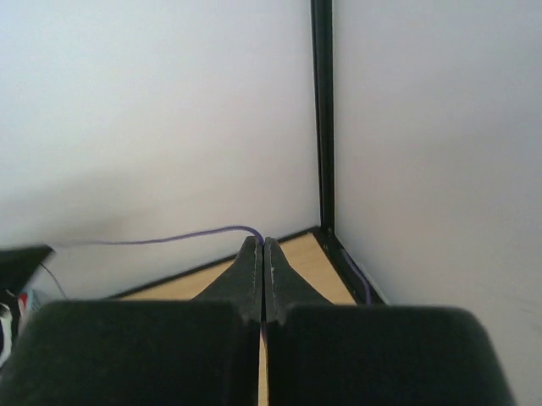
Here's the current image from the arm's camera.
- What's the z-distance of the point at (48, 254) from the camera?
- 46.2 centimetres.
- What's the as-the-crow-flies distance from the point at (42, 164) to the point at (63, 208)?
- 10.0 centimetres.
- Can you estimate how far the point at (35, 19) is from the point at (362, 303)?
- 75.8 centimetres.
- between the point at (362, 303) and the point at (129, 19) which is further from camera
- The point at (362, 303).
- Can you measure the point at (202, 55) to the point at (129, 19)?
- 12.1 centimetres.
- From the camera, how far is the point at (42, 164)?
- 58.8 centimetres.
